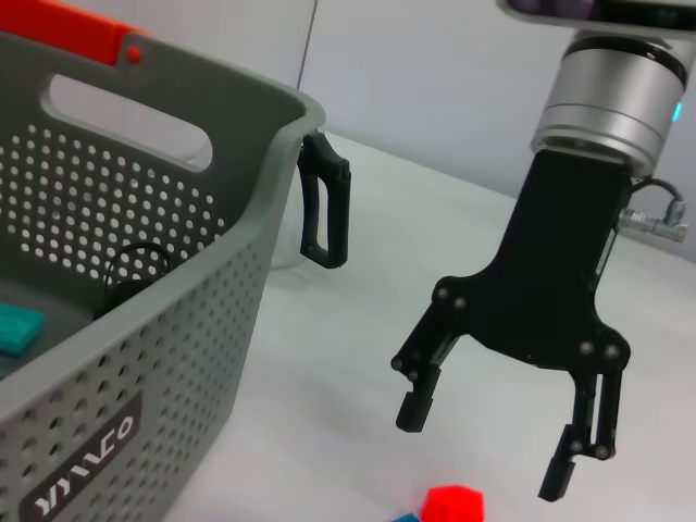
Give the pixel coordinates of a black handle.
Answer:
[324,200]

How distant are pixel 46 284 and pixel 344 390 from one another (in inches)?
8.27

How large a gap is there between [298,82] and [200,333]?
73.7 cm

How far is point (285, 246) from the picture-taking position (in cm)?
61.3

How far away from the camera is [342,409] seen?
43.8 centimetres

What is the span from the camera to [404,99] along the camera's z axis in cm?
92.1

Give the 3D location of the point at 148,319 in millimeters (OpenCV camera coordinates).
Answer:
(-59, 16, 203)

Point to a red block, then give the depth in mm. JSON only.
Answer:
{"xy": [454, 506], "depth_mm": 365}

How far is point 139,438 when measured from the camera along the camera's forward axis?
252 mm

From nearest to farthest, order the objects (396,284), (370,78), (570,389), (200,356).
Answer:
(200,356) → (570,389) → (396,284) → (370,78)

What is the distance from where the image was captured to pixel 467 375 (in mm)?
509

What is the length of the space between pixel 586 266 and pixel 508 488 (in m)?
0.178

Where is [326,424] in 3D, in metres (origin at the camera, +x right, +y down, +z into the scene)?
(-0.009, 0.101, 0.421)

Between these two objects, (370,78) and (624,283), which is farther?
(370,78)

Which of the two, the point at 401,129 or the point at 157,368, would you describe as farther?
the point at 401,129

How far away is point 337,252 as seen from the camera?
0.550 meters

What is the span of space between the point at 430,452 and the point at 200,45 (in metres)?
0.492

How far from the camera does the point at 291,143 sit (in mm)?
273

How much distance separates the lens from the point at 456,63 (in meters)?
0.880

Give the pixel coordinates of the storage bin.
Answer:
(164, 315)
